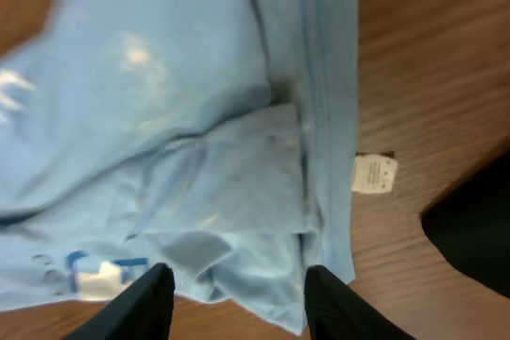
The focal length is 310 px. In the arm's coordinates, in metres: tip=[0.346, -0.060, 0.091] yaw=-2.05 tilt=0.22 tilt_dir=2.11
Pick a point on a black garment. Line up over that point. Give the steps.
Black garment: at (483, 226)
Where the gripper would land: (256, 146)
Offset right in the picture ≈ 0.131 m
Offset up in the picture ≈ -0.044 m
Picture right, in the arm's axes = (cos(yaw), sin(yaw)) = (cos(-2.05), sin(-2.05)) = (-0.461, -0.887)
Picture up, in the arm's axes = (-sin(yaw), cos(yaw)) = (0.887, -0.461)
Move = offset right * picture right + offset up * picture up = 0.131 * (-0.461, -0.887) + (-0.044) * (0.887, -0.461) = (-0.099, -0.096) m
Target = tip + move = (0.346, -0.060) + (-0.099, -0.096) = (0.247, -0.156) m
Distance to move = sqrt((-0.099)^2 + (-0.096)^2) = 0.138 m
Lined up already (within 0.02 m)? 0.138 >= 0.02, so no
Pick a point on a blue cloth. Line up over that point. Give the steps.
Blue cloth: at (143, 150)
Where the gripper would land: (256, 146)
Offset right in the picture ≈ -0.068 m
Offset up in the picture ≈ -0.014 m
Picture right, in the arm's axes = (cos(yaw), sin(yaw)) = (cos(-2.05), sin(-2.05)) = (-0.461, -0.887)
Picture up, in the arm's axes = (-sin(yaw), cos(yaw)) = (0.887, -0.461)
Move = offset right * picture right + offset up * picture up = -0.068 * (-0.461, -0.887) + (-0.014) * (0.887, -0.461) = (0.019, 0.067) m
Target = tip + move = (0.346, -0.060) + (0.019, 0.067) = (0.365, 0.007) m
Distance to move = sqrt(0.019^2 + 0.067^2) = 0.070 m
Lined up already (within 0.02 m)? 0.070 >= 0.02, so no
